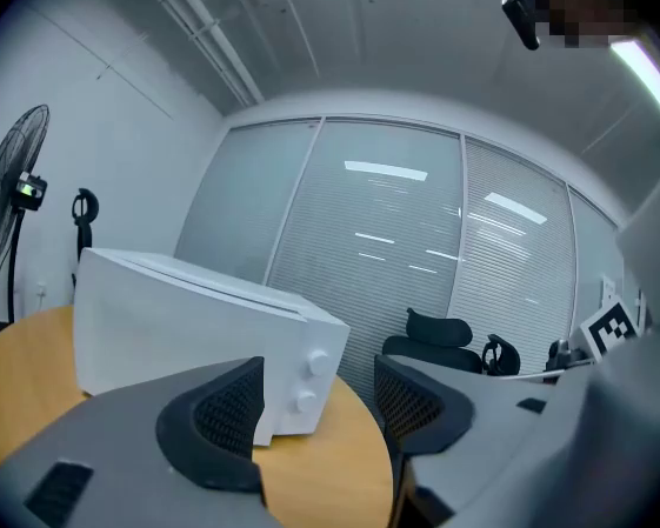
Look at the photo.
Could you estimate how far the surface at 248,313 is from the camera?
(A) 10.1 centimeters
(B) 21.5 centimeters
B
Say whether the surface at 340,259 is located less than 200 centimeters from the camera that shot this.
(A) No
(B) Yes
B
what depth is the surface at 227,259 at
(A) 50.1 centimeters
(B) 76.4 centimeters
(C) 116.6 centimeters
C
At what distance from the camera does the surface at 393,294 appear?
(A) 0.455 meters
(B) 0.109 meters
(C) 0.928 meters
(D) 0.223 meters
C
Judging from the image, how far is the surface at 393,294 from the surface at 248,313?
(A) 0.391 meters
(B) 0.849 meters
B
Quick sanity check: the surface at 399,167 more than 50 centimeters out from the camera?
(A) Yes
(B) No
A
